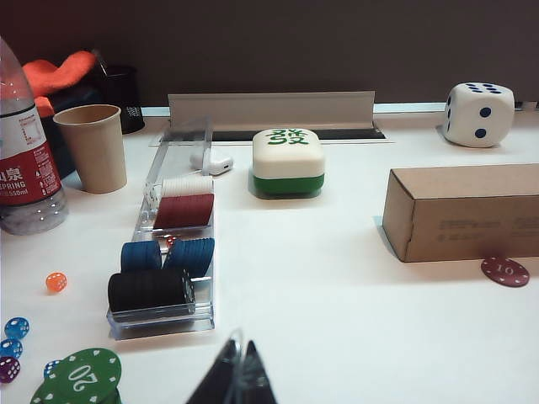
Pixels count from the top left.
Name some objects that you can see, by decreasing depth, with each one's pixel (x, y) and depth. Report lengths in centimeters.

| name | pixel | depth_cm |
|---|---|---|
| clear plastic chip tray | [175, 149] | 58.6 |
| large white die | [477, 114] | 56.5 |
| brown paper cup | [93, 135] | 43.5 |
| clear plastic bottle | [33, 199] | 38.4 |
| dark red poker chip | [193, 210] | 37.7 |
| dark red poker chip | [506, 272] | 34.0 |
| brown cardboard box | [470, 212] | 33.4 |
| small orange die | [55, 282] | 32.5 |
| blue poker chip | [145, 255] | 30.6 |
| small blue die | [17, 327] | 28.2 |
| small blue die | [13, 348] | 26.5 |
| green poker chip | [90, 375] | 19.8 |

